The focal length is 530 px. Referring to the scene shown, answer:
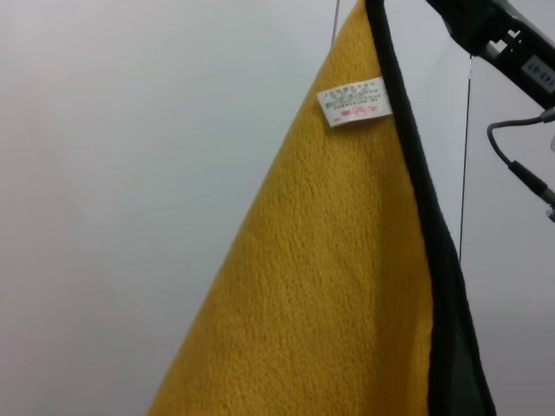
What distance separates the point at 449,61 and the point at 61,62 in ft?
2.20

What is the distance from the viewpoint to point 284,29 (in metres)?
0.63

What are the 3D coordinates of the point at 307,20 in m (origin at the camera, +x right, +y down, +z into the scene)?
(0.044, -0.237, 0.660)

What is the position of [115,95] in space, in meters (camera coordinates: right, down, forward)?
(-0.141, -0.104, 0.481)

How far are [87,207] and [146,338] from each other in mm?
131

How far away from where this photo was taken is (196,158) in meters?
0.53

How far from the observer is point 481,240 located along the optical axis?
846mm

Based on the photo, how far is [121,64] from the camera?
0.49 m

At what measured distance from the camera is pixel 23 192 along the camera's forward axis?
0.42 metres

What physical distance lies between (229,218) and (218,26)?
206 mm

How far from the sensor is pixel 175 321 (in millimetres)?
505

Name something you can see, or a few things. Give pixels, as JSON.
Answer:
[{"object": "white tag", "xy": [353, 102]}]

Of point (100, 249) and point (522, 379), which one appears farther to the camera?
point (522, 379)

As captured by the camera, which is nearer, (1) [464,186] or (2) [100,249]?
(2) [100,249]

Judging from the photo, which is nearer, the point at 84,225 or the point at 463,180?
the point at 84,225

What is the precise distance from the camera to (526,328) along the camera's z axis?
2.515ft

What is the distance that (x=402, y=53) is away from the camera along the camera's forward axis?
0.81m

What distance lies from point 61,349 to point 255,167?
0.27 metres
